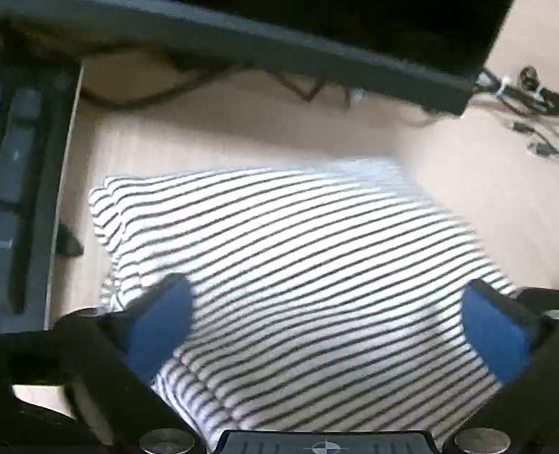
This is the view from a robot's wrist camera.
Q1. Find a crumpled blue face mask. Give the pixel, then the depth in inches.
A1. No crumpled blue face mask in view.

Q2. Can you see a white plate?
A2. No.

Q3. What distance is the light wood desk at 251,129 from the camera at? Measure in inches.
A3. Approximately 13.0 in.

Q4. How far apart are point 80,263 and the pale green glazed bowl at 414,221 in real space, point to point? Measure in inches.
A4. Pale green glazed bowl not found.

